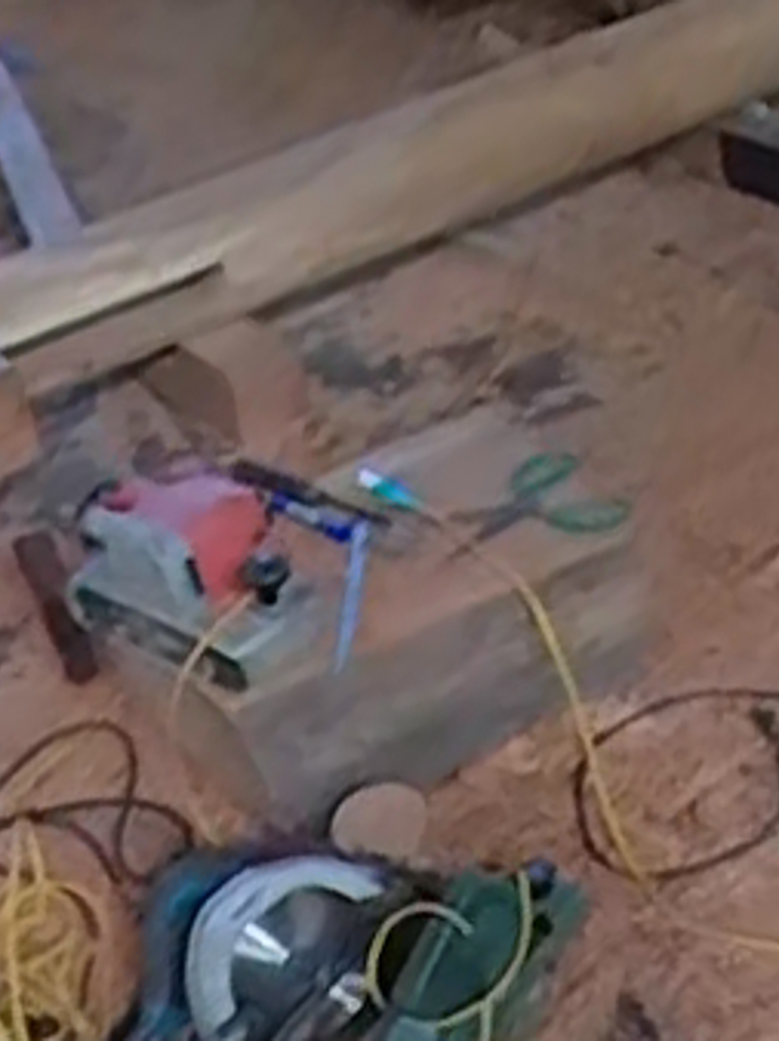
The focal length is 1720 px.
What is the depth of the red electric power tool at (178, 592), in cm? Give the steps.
Opposite edges: (69, 603), (296, 603)
Real span parallel to the image plane ≈ 23.9 cm
Span in pixels = 296 − 69 = 227 px
Depth = focal length × real span / span in pixels = 1720 × 23.9 / 227 = 181.1 cm
